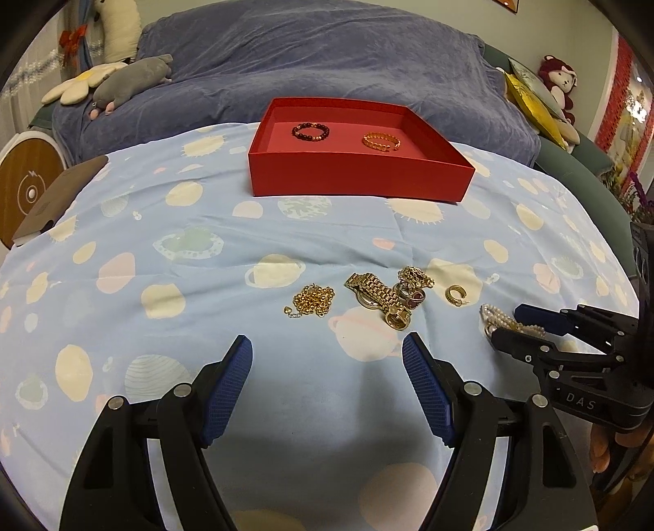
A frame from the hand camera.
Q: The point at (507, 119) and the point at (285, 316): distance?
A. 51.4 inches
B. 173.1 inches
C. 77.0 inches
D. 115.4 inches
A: A
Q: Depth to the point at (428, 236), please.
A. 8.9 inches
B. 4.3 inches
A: A
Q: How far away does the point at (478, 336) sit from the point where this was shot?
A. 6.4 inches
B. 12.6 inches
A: A
